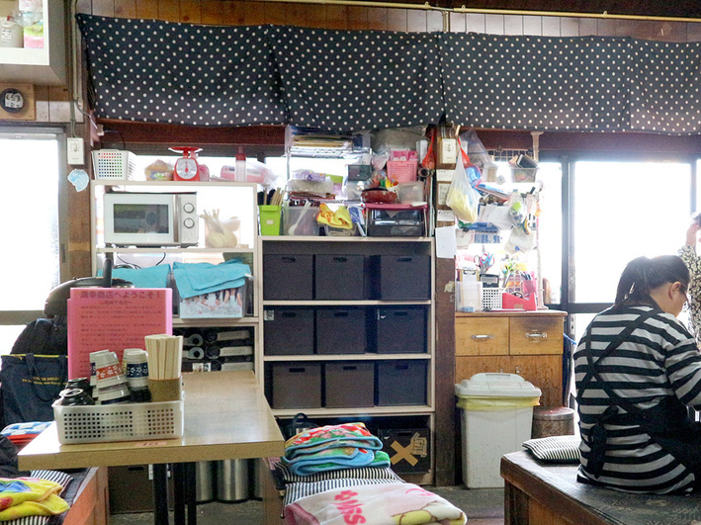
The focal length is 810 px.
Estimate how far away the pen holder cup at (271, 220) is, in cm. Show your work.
Edges: (270, 204), (270, 236)
Real size ≈ 17.4 cm
Size in pixels = 236 − 204 = 32 px
Distance from the camera = focal length × real size / size in pixels = 810 × 17.4 / 32 = 440.4 cm
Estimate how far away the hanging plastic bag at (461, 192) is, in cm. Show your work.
Edges: (459, 154), (471, 222)
Real size ≈ 40.6 cm
Size in pixels = √((471 − 459)² + (222 − 154)²) = 69 px
Distance from the camera = focal length × real size / size in pixels = 810 × 40.6 / 69 = 476.6 cm
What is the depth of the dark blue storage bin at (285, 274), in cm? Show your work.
Edges: (263, 277), (313, 277)
Real size ≈ 28.1 cm
Size in pixels = 313 − 263 = 50 px
Distance from the camera = focal length × real size / size in pixels = 810 × 28.1 / 50 = 455.2 cm
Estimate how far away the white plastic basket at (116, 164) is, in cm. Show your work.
Edges: (92, 164), (135, 164)
Real size ≈ 23.4 cm
Size in pixels = 135 − 92 = 43 px
Distance from the camera = focal length × real size / size in pixels = 810 × 23.4 / 43 = 440.8 cm
